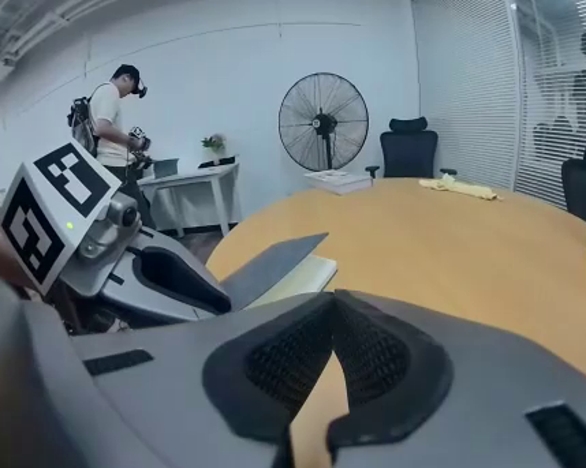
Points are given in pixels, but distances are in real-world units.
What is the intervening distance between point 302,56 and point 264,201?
156.6 cm

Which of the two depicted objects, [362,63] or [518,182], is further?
[362,63]

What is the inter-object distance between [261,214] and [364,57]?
2055 millimetres

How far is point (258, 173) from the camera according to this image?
211.0 cm

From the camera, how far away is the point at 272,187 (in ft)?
7.14

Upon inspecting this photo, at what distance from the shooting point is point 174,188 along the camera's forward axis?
2.22 metres

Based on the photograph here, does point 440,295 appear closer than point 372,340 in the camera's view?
No

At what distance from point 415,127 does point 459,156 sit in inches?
18.80

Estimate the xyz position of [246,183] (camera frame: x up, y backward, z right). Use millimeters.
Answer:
(520, -2158, -503)

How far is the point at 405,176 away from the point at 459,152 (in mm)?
499

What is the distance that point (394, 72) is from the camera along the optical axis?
1514 mm

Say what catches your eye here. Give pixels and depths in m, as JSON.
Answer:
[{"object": "white pages", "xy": [299, 277], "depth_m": 0.323}]

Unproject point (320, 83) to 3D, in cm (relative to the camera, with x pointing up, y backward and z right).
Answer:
(114.8, -130.6, 17.0)

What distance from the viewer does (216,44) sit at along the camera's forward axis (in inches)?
59.15

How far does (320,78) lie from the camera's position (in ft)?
4.22

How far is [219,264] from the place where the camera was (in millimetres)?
409

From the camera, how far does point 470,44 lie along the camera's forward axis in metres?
0.68
